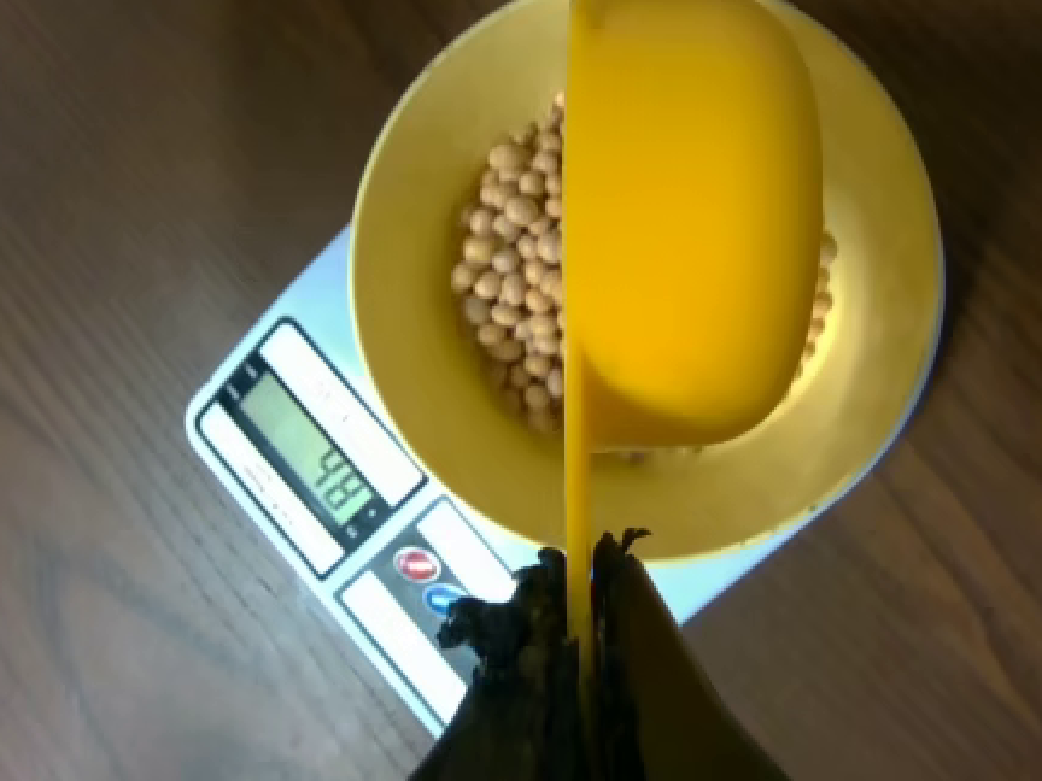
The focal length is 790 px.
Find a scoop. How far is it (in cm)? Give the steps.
Pixel: (693, 181)
Opposite edges: (568, 332), (804, 332)
Apparent span = 804 - 568 = 236 px
Actual span: about 2.9 cm
Distance = focal length * actual span / apparent span = 790 * 2.9 / 236 = 9.7 cm
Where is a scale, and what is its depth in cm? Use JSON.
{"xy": [391, 550], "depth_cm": 24.0}
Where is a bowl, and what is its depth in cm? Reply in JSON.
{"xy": [715, 500], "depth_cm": 17.1}
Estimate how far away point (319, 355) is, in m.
0.237
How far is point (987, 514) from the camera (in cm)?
22.2
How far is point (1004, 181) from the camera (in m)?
0.216
